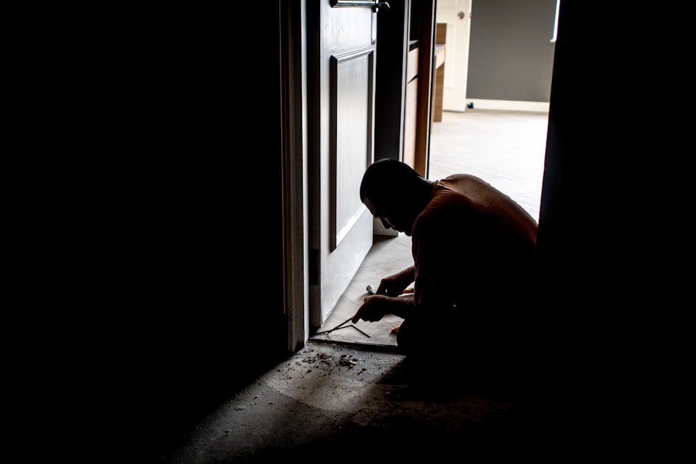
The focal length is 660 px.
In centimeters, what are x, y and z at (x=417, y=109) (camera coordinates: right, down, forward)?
(38, -67, 363)

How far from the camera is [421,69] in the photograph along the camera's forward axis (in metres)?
3.54

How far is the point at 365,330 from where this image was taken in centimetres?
248

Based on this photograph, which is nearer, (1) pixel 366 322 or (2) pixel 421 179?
(2) pixel 421 179

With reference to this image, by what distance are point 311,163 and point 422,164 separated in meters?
1.61

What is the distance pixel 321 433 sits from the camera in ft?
6.10

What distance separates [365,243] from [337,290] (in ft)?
1.80

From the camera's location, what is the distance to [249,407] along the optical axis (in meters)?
1.99

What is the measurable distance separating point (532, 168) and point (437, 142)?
1018 mm

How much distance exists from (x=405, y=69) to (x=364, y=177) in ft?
4.07

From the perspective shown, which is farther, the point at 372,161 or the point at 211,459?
the point at 372,161

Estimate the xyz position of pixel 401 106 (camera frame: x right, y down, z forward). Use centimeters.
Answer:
(26, -60, 315)

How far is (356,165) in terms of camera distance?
2736 mm

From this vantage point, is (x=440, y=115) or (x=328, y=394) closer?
(x=328, y=394)

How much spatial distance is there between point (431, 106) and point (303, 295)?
6.07 feet

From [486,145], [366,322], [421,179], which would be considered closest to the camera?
[421,179]

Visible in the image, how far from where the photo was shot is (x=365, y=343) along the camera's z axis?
2367mm

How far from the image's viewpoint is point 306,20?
2.02 meters

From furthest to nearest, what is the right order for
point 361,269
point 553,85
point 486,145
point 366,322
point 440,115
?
point 440,115
point 486,145
point 361,269
point 366,322
point 553,85

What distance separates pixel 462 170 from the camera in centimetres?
471

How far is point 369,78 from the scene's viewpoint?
2801 millimetres

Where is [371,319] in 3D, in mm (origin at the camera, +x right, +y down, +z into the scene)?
(77, 291, 2209)

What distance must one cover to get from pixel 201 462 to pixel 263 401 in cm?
32
